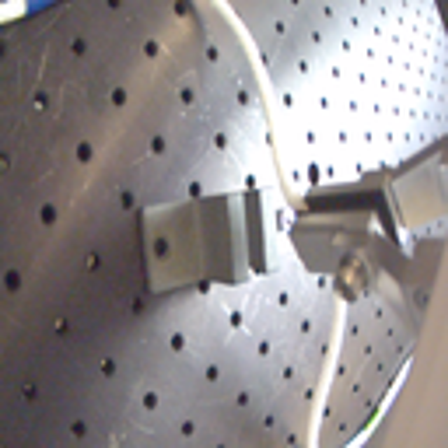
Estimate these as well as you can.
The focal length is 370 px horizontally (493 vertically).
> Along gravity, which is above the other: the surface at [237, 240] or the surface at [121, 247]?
the surface at [237, 240]
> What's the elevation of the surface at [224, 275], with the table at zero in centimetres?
about 2.2 cm
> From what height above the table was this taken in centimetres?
about 14.9 cm
